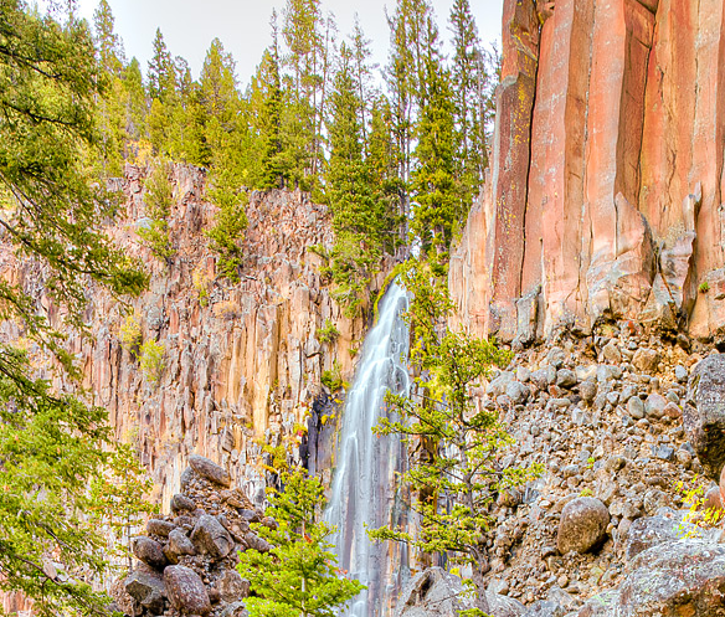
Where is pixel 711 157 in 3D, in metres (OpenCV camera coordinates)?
(7.81, -3.36, 16.80)

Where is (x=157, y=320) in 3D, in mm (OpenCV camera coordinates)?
(-10288, 645, 35493)

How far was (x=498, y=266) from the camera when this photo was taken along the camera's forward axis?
1899 centimetres

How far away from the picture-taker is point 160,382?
1332 inches

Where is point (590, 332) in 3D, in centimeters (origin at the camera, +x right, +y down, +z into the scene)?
(514, 56, 1654)

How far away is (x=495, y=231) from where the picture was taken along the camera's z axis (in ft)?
63.3

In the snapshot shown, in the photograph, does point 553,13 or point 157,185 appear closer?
point 553,13

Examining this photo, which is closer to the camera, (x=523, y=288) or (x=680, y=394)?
(x=680, y=394)

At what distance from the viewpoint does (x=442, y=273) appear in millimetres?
25107

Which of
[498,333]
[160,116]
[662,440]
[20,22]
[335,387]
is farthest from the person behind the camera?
[160,116]

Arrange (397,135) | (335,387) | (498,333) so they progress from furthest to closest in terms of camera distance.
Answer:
(397,135), (335,387), (498,333)

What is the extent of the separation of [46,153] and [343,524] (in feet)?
58.0

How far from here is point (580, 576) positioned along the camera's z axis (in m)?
12.6

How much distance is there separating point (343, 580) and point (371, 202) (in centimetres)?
2510

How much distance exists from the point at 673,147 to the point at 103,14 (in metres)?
49.3

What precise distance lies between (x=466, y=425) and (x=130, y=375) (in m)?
26.6

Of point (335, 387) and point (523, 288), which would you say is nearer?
point (523, 288)

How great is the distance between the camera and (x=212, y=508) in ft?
48.8

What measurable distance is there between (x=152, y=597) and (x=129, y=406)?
2334 cm

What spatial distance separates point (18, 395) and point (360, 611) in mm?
15700

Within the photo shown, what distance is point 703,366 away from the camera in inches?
352

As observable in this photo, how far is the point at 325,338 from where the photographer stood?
97.6 feet

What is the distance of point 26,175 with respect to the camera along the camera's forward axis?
27.8 ft
